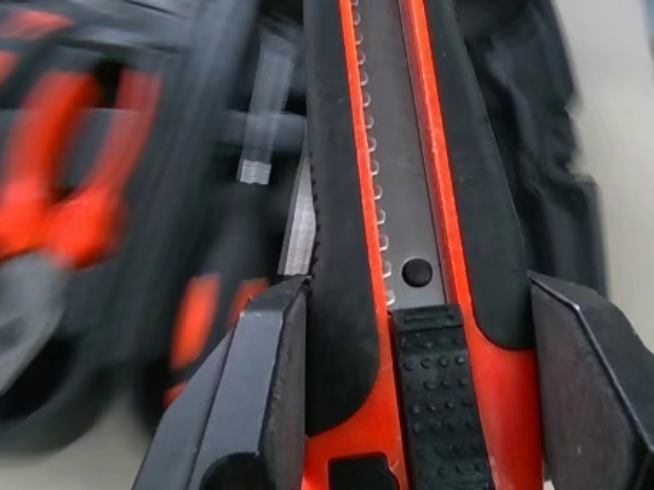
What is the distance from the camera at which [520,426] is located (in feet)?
0.272

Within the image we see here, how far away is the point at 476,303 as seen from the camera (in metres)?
0.092

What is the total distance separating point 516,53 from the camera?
23.3 centimetres

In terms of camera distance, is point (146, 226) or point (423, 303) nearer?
point (423, 303)

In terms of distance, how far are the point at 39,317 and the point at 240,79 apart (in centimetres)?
11.2

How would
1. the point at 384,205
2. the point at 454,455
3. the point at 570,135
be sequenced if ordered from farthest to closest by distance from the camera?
the point at 570,135 → the point at 384,205 → the point at 454,455

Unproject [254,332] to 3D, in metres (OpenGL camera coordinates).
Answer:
(-0.009, -0.011, -0.074)

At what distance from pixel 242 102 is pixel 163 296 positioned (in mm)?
85

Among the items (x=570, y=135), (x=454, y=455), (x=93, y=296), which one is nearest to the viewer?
(x=454, y=455)

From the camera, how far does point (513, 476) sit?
8.0 cm

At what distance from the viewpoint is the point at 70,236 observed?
17.7 cm

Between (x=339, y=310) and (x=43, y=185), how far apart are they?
0.137m

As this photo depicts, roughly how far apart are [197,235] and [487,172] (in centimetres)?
10.6

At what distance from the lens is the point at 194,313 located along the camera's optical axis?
16.8cm

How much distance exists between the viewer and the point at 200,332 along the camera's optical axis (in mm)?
164

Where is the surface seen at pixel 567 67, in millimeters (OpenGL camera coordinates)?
(96, 71, -222)

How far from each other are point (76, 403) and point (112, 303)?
0.094 feet

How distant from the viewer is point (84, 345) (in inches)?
6.21

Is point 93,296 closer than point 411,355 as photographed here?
No

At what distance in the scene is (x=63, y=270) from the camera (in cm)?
17.1

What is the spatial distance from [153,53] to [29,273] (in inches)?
3.92

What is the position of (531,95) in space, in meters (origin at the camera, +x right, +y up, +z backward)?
(0.079, 0.058, -0.216)

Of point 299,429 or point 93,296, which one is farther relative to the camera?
point 93,296
